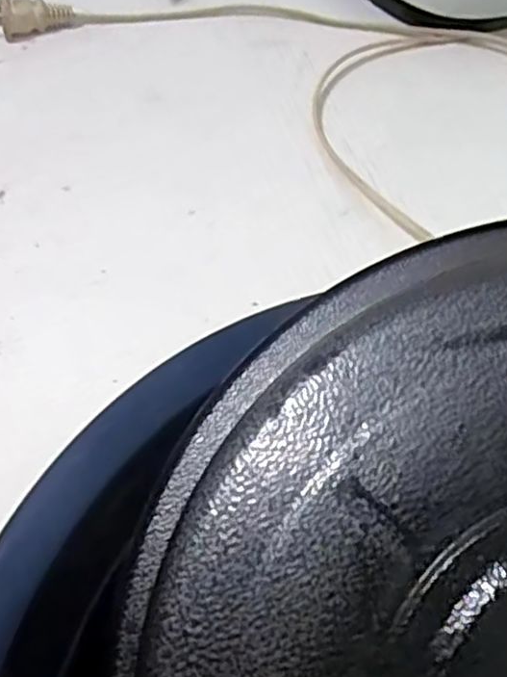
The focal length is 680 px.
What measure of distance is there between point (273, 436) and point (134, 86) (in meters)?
0.270

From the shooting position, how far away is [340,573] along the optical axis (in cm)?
16.8

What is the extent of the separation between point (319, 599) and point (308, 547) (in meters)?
0.012

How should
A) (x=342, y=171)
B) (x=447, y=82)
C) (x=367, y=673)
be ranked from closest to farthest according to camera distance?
(x=367, y=673), (x=342, y=171), (x=447, y=82)

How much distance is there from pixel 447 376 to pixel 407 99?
0.893 feet

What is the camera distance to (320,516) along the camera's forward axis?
17.2 centimetres

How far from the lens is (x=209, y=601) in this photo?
0.569 ft

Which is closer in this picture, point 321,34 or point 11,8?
point 11,8

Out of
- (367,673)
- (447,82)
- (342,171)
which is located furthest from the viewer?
(447,82)

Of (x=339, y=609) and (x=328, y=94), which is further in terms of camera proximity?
(x=328, y=94)

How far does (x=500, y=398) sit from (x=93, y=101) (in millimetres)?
287

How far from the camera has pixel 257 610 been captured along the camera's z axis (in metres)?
0.170

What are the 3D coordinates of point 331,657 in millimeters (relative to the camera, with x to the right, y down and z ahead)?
(18, 73, 165)

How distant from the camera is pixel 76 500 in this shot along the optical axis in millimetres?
188

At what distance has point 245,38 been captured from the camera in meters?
0.402

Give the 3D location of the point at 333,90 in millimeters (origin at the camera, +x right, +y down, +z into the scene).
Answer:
(46, -145, 392)

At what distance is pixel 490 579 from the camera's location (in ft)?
0.530

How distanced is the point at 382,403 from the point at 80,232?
0.207 m

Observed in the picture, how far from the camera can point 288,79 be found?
391mm

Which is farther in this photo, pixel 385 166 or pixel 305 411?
pixel 385 166

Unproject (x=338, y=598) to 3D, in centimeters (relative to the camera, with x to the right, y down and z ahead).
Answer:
(2.0, 6.0, 16.7)

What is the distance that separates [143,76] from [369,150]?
0.136 metres

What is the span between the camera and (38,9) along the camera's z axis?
38.0cm
